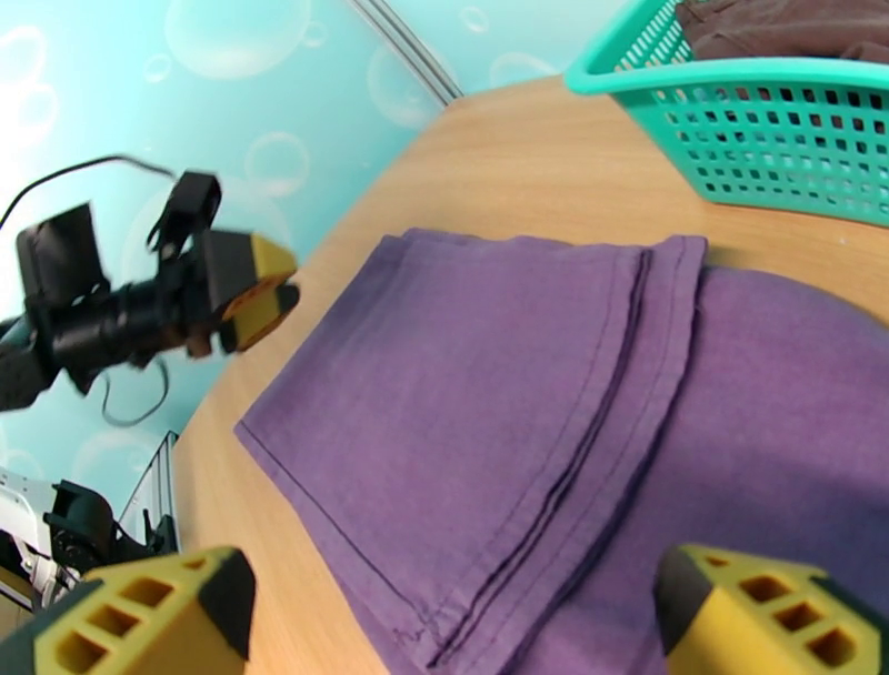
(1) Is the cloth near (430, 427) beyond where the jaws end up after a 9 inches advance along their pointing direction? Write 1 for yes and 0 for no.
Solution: 0
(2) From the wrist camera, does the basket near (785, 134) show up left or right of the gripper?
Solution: right
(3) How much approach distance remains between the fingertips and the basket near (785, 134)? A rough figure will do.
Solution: 4 inches
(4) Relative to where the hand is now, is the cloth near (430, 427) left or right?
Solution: left
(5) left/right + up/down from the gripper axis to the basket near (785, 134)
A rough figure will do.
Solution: 5 inches right, then 4 inches up
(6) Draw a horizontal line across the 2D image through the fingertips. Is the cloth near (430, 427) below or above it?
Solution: above
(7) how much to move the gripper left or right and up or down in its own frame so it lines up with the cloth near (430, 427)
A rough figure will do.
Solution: 1 inch left, then 3 inches down
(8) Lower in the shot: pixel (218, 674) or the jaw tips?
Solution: pixel (218, 674)
